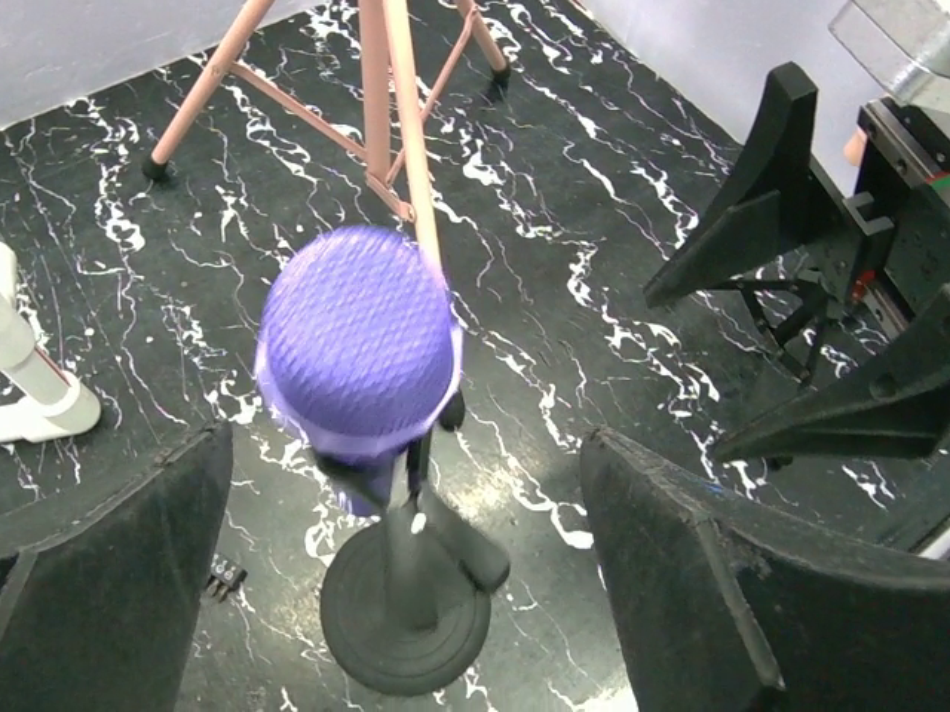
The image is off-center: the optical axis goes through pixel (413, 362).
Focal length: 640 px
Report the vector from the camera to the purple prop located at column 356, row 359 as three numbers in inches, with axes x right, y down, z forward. [-0.5, 0.0, 5.2]
